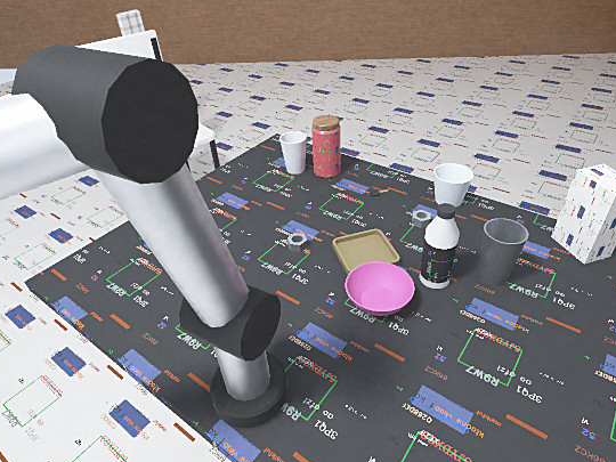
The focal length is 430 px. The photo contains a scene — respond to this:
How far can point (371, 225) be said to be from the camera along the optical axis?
38.76 inches

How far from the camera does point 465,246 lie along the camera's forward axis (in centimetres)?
90.8

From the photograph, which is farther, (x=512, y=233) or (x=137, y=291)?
(x=137, y=291)

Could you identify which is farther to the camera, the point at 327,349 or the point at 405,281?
the point at 405,281

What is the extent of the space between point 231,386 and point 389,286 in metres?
0.355

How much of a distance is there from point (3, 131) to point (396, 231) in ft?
2.568

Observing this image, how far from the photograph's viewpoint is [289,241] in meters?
0.924

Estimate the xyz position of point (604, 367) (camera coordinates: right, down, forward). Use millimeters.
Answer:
(466, 215, 668)

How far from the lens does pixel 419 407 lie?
637mm

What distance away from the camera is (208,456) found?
1.317 metres

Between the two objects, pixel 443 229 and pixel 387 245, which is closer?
pixel 443 229

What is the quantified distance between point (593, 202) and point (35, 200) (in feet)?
8.887

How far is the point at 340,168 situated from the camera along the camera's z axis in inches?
45.63

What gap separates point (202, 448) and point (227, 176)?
838 millimetres

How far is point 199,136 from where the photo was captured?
2002 mm

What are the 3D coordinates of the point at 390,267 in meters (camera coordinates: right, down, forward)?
(0.158, 0.070, 0.819)

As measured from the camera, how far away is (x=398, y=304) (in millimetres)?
784
